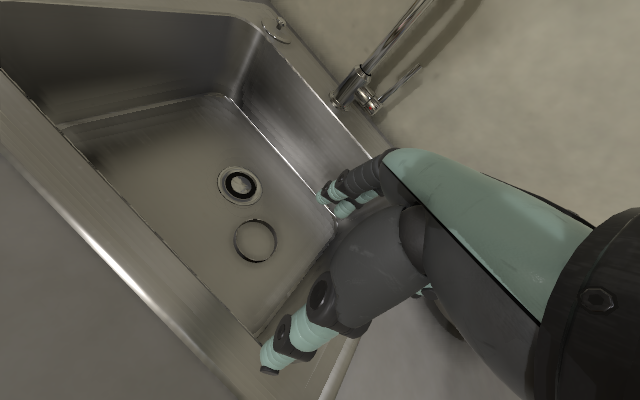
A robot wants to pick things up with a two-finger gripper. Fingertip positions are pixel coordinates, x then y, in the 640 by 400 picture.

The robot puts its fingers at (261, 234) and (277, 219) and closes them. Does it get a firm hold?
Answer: Yes

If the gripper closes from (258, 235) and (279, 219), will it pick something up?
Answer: Yes

